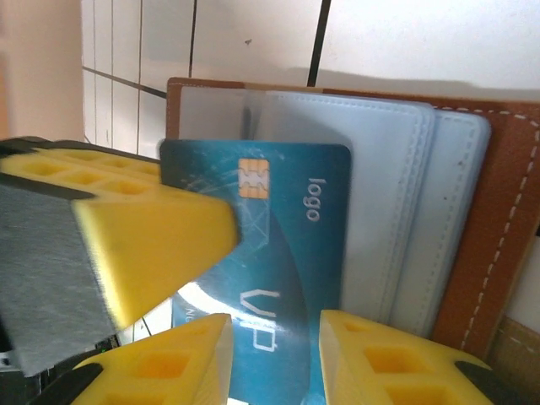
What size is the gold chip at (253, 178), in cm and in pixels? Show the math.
True span ~ 1.1 cm
Endpoints: (253, 159), (253, 198)
Apparent span = 198 - 159 = 39 px
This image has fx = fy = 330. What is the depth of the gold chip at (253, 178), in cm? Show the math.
Depth = focal length * true span / apparent span = 330 * 1.1 / 39 = 9.3 cm
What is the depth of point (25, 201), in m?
0.08
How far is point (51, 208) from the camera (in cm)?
7.6
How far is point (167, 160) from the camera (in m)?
0.10
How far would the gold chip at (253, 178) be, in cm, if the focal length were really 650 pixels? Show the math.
Depth = focal length * true span / apparent span = 650 * 1.1 / 39 = 18.3 cm
